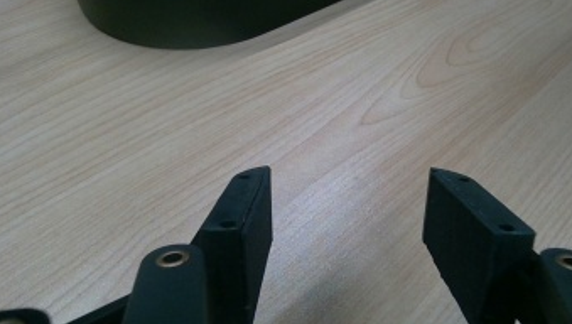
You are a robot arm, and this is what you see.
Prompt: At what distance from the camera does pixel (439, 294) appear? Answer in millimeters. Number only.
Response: 125

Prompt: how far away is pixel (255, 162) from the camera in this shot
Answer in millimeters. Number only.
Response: 164

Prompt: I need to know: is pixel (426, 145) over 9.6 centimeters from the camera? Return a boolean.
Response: True

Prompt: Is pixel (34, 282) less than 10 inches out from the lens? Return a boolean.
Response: True

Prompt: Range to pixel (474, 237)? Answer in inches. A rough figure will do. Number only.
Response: 3

